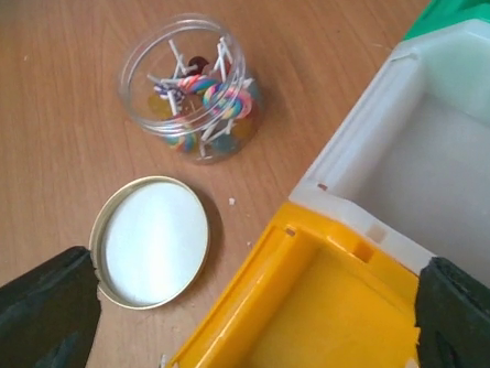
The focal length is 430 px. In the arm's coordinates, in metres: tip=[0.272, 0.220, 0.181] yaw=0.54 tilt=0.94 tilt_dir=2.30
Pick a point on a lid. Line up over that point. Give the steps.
Lid: pixel (149, 244)
Spot straight below the gripper: (337, 316)
Gap right in the picture ≈ -0.123 m
Gap up in the picture ≈ 0.044 m
Picture right, in the arm's axes = (cos(yaw), sin(yaw)) = (cos(0.54), sin(0.54)) = (0.858, 0.514)
Picture up, in the arm's axes = (-sin(yaw), cos(yaw)) = (-0.514, 0.858)
Move = gap right · picture right + gap up · picture up = -0.123 · (0.858, 0.514) + 0.044 · (-0.514, 0.858) = (-0.128, -0.025) m
Target = tip + move = (0.272, 0.220) + (-0.128, -0.025) = (0.144, 0.195) m
Length of the move = √((-0.128)² + (-0.025)²) = 0.130 m
Lined up already (within 0.02 m)? 0.130 ≥ 0.02, so no
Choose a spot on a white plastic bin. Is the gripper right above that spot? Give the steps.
White plastic bin: pixel (429, 169)
Spot straight below the gripper: (337, 316)
Gap right in the picture ≈ 0.061 m
Gap up in the picture ≈ 0.081 m
Picture right, in the arm's axes = (cos(yaw), sin(yaw)) = (cos(0.54), sin(0.54)) = (0.858, 0.514)
Picture up, in the arm's axes = (-sin(yaw), cos(yaw)) = (-0.514, 0.858)
Move = gap right · picture right + gap up · picture up = 0.061 · (0.858, 0.514) + 0.081 · (-0.514, 0.858) = (0.011, 0.101) m
Target = tip + move = (0.272, 0.220) + (0.011, 0.101) = (0.283, 0.321) m
Length of the move = √(0.011² + 0.101²) = 0.102 m
Lined up (within 0.02 m)? 0.102 ≥ 0.02, so no
